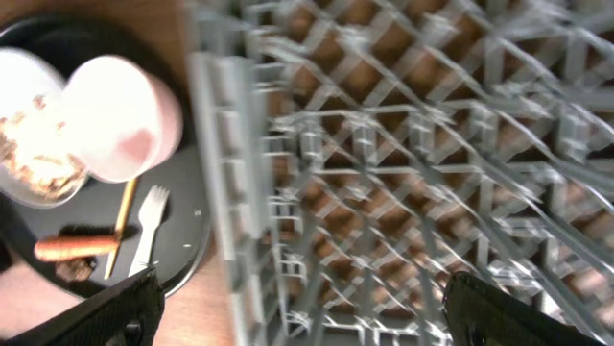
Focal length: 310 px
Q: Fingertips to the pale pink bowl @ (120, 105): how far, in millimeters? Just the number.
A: 343
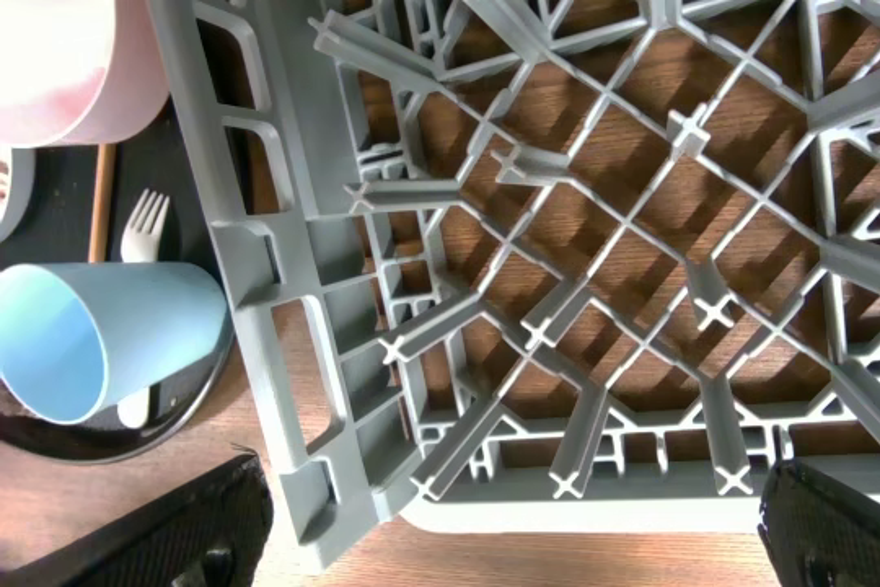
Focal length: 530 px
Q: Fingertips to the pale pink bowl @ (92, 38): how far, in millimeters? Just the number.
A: 364
